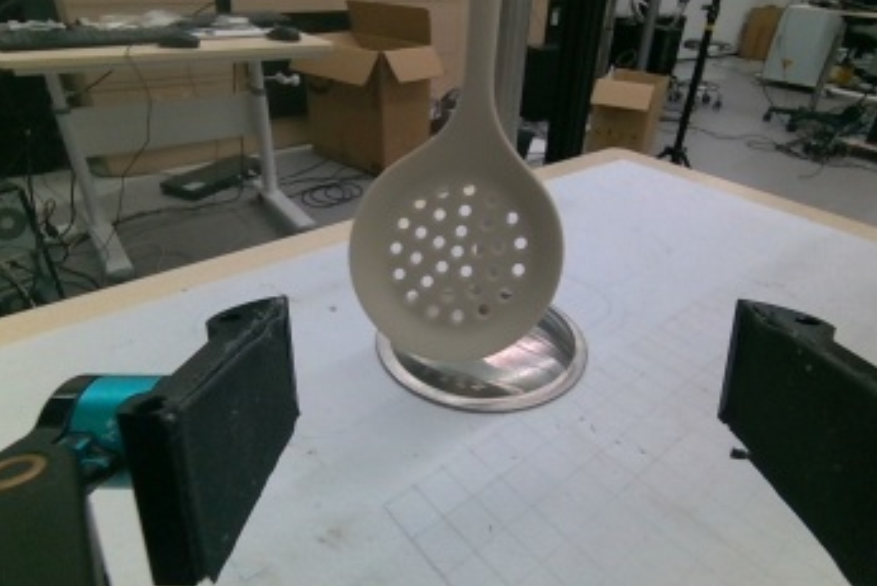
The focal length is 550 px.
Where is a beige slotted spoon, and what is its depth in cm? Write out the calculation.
Location: (454, 239)
Endpoints: (359, 209), (523, 165)
Size in the image = sqrt((523 - 359)^2 + (209 - 165)^2) = 170 px
True size: about 8.3 cm
Distance = focal length * true size / size in the image = 550 * 8.3 / 170 = 26.9 cm
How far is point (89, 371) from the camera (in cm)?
34.5
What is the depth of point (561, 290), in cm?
46.4
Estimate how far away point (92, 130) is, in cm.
168.0
